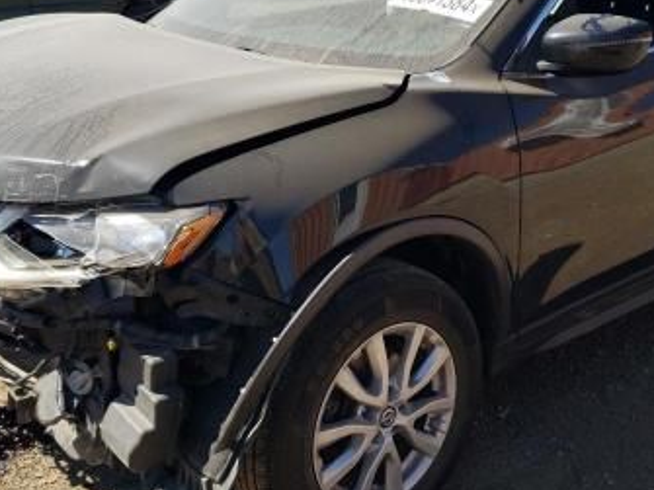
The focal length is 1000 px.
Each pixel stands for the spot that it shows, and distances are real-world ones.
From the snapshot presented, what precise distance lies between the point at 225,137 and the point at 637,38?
1.36 meters

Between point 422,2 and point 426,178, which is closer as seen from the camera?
point 426,178

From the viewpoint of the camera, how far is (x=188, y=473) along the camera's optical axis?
8.35 feet

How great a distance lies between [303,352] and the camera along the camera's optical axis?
259 centimetres

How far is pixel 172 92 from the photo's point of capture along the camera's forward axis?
284 cm

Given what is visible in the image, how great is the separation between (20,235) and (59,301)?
0.88ft

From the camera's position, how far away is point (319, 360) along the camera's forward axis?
2.61 metres

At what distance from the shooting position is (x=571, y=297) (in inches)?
134

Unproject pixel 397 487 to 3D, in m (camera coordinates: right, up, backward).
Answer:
(0.21, -0.71, -2.98)

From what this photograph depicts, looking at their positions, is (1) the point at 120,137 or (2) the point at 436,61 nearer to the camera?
(1) the point at 120,137

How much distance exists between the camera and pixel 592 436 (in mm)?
3558

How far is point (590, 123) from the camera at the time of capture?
321 centimetres

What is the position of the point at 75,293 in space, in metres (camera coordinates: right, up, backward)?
(-0.60, -0.11, -2.42)

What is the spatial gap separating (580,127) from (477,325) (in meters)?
0.72

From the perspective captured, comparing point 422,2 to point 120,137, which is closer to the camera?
point 120,137

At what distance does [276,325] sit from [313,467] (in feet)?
1.47

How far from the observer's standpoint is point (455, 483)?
3.28 meters

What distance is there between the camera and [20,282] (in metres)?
2.46

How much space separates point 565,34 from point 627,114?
0.49 meters

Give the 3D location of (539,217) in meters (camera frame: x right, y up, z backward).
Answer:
(0.67, 0.09, -3.13)

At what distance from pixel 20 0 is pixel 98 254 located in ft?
23.6
